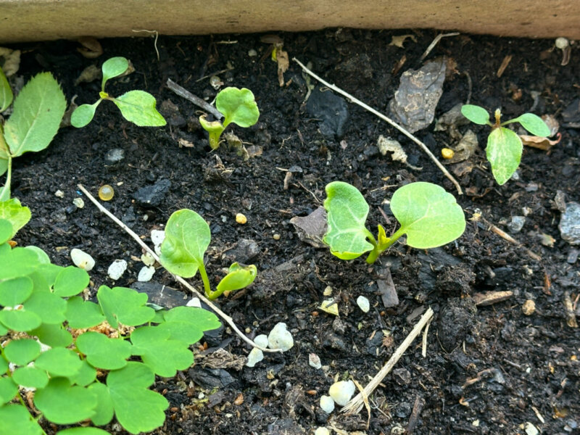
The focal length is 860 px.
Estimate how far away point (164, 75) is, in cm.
19.1
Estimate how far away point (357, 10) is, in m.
0.19
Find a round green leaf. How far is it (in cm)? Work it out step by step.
Pixel: (427, 214)
Edges: (393, 193), (460, 235)
Size in pixels = sqrt((460 - 393)**2 + (235 - 193)**2) = 79 px
Physical size ~ 1.6 cm
Distance = focal length * physical size / size in pixels = 860 * 1.6 / 79 = 17.4 cm
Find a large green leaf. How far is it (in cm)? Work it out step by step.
Pixel: (346, 221)
Edges: (341, 181), (351, 259)
Size in pixels = sqrt((351 - 341)**2 + (259 - 181)**2) = 79 px
Physical size ~ 1.5 cm
Distance = focal length * physical size / size in pixels = 860 * 1.5 / 79 = 16.3 cm
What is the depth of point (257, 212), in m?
0.18
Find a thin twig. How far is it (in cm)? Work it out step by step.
Pixel: (175, 277)
Edges: (77, 185), (281, 351)
Size in pixels = sqrt((281 - 77)**2 + (351 - 185)**2) = 263 px
Physical size ~ 5.3 cm
Distance = focal length * physical size / size in pixels = 860 * 5.3 / 263 = 17.3 cm
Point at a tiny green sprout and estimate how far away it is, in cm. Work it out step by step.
Pixel: (408, 209)
Edges: (327, 223), (463, 214)
Size in pixels = sqrt((463 - 327)**2 + (223 - 214)**2) = 136 px
Physical size ~ 2.7 cm
Distance = focal length * physical size / size in pixels = 860 * 2.7 / 136 = 17.1 cm
